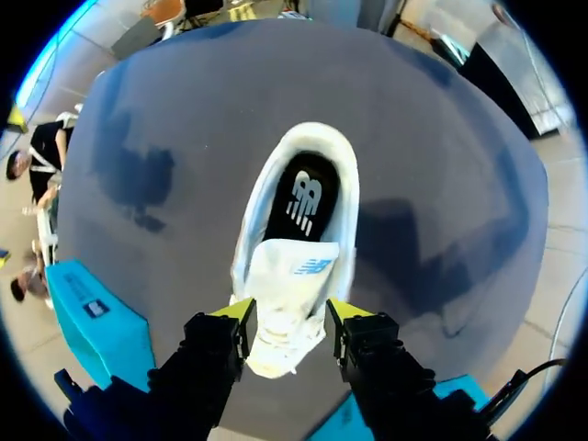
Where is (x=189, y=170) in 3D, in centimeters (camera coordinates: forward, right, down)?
(24.2, -14.6, -7.7)

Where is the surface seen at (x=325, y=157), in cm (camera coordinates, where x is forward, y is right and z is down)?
(13.5, 2.4, -4.9)

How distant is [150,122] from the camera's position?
9.69 inches

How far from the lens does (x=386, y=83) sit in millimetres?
210

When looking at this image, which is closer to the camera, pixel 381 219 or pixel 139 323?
pixel 381 219

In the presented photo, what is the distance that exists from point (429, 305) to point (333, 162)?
25.9cm

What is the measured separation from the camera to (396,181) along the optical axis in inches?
8.63

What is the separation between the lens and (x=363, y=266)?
0.228 m

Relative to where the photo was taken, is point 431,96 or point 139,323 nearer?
point 431,96

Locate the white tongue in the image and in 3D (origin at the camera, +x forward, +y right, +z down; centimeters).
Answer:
(292,286), at (13.5, 0.0, 4.4)

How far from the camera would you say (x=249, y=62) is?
0.743ft

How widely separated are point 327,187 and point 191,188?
0.185 metres

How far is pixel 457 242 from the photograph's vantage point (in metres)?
0.214

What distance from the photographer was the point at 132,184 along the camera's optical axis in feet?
0.834

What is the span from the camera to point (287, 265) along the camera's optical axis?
12.8 cm

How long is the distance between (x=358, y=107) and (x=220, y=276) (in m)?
0.296

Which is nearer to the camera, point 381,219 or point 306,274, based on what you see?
point 306,274

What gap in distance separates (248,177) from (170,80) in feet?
0.931
